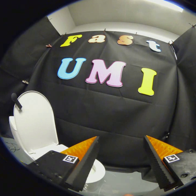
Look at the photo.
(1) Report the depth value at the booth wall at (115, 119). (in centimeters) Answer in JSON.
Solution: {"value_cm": 69.8}
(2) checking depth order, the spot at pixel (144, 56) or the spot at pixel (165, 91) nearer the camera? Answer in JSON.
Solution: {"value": "spot at pixel (165, 91)"}
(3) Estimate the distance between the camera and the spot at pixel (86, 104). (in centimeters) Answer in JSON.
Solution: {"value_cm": 78.2}
